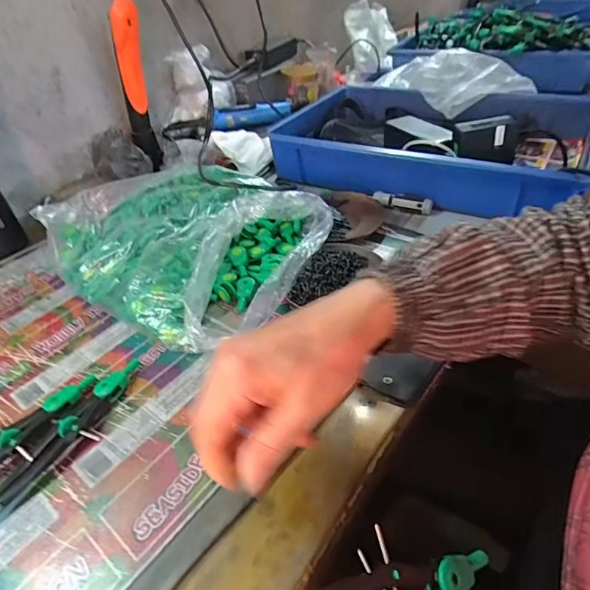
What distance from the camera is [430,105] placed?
0.752 metres

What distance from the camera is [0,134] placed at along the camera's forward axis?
1.991ft

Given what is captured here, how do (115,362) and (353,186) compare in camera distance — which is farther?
(353,186)

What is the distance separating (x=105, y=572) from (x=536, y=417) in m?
0.505

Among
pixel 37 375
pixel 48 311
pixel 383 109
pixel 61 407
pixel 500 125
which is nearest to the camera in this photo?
pixel 61 407

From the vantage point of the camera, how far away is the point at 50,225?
496 mm

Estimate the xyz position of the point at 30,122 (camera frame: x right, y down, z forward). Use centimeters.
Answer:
(-40.8, -26.7, 63.6)

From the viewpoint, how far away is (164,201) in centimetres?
55.6

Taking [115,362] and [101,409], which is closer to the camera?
[101,409]

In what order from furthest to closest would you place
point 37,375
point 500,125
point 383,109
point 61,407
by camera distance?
point 383,109 > point 500,125 > point 37,375 > point 61,407

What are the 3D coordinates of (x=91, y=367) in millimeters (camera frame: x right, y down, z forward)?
(-195, 69, 398)

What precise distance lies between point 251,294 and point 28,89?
0.506 meters

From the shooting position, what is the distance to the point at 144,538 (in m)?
0.273

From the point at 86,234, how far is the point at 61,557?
1.192 ft

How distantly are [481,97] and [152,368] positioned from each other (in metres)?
0.656

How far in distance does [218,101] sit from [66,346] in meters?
0.582

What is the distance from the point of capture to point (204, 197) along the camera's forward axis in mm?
549

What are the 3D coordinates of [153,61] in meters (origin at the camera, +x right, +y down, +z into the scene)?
(-0.263, -0.435, 0.769)

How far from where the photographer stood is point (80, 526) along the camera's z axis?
0.283 metres

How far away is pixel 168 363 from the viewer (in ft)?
1.286

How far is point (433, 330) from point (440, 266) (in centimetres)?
3.9

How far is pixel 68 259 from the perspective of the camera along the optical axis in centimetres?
49.6

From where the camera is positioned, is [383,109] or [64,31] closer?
[64,31]
